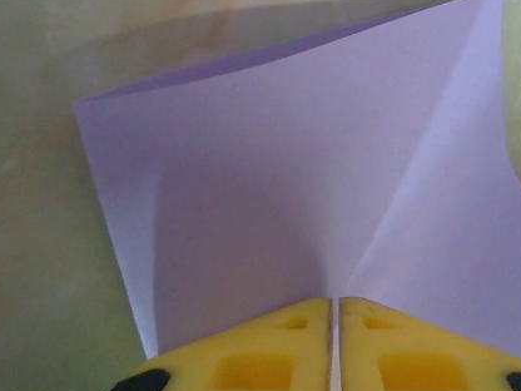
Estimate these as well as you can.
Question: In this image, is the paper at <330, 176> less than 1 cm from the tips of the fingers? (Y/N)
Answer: N

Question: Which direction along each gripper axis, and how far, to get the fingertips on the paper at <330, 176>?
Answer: left by 0.1 cm, up by 2.2 cm and forward by 0.7 cm

